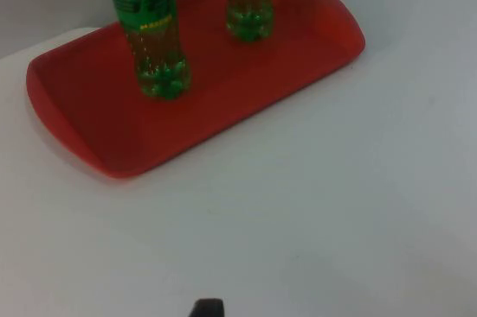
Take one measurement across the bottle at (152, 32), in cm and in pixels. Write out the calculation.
Physical size ≈ 5.4 cm
Opposite edges: (126, 38), (177, 27)
Apparent size = sqrt((177 - 126)^2 + (38 - 27)^2) = 52 px
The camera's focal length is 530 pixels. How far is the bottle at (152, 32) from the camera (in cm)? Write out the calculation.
Depth = focal length * physical size / apparent size = 530 * 5.4 / 52 = 55.0 cm
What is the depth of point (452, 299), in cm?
42.6
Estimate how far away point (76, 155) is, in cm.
53.6
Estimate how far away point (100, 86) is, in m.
0.639
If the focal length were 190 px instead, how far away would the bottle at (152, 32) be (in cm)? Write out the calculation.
Depth = focal length * physical size / apparent size = 190 * 5.4 / 52 = 19.7 cm
